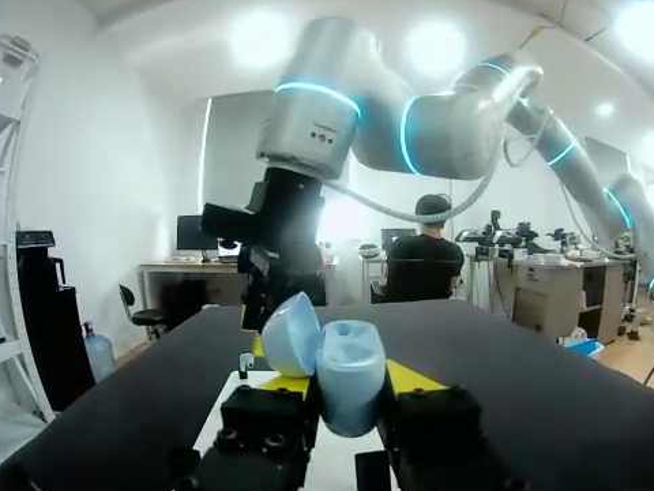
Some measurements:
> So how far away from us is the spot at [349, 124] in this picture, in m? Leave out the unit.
0.266
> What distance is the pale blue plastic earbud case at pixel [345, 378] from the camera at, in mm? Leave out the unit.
99
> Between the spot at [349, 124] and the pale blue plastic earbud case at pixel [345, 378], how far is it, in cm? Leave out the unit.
23.8
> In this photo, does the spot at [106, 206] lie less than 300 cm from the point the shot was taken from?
Yes.
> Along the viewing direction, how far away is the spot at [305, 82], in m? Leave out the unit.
0.242
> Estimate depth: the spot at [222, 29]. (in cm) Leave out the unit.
158.1
